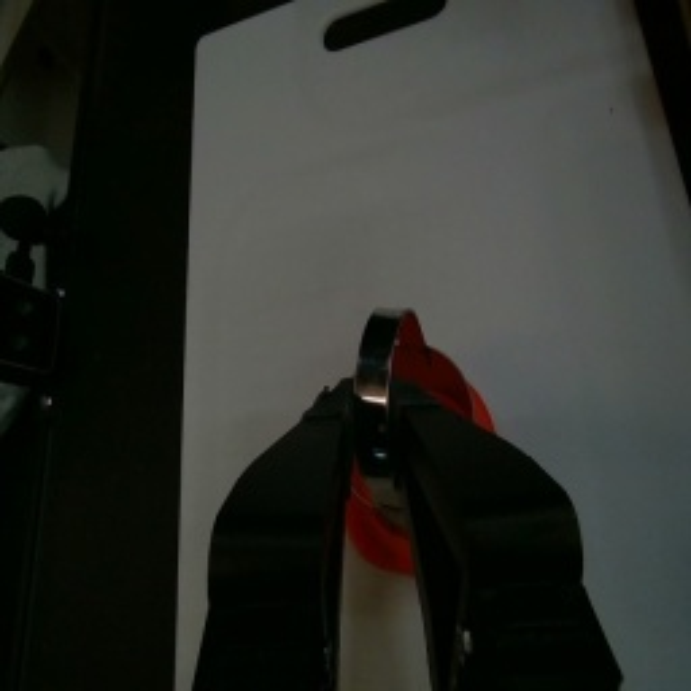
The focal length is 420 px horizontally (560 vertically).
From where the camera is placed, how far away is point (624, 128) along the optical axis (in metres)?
0.21

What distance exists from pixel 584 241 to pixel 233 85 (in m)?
0.23

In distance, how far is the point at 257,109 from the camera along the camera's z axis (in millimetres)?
279

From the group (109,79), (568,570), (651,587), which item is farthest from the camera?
(109,79)

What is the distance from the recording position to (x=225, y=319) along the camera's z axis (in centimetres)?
24.7

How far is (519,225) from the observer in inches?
8.43

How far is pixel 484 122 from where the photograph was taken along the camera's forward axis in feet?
0.77

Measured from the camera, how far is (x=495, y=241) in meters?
0.21

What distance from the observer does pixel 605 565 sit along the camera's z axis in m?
0.17

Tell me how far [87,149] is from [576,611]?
36.6cm

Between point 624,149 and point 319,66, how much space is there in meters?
0.18

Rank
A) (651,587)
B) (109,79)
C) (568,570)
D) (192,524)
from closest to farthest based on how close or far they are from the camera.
1. (568,570)
2. (651,587)
3. (192,524)
4. (109,79)

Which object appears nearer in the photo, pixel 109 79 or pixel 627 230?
pixel 627 230

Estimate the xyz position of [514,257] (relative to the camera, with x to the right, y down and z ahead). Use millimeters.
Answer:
(86, -33, 211)

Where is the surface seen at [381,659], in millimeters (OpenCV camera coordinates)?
(17, 103, 184)

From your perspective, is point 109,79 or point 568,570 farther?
point 109,79

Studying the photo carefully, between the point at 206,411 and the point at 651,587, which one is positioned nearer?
the point at 651,587

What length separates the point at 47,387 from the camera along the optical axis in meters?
0.27

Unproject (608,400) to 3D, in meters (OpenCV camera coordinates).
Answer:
(0.118, 0.018, 0.185)

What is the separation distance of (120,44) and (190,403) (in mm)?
243

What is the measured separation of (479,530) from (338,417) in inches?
1.88

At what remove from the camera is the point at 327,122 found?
0.858 feet

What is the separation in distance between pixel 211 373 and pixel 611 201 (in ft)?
0.72
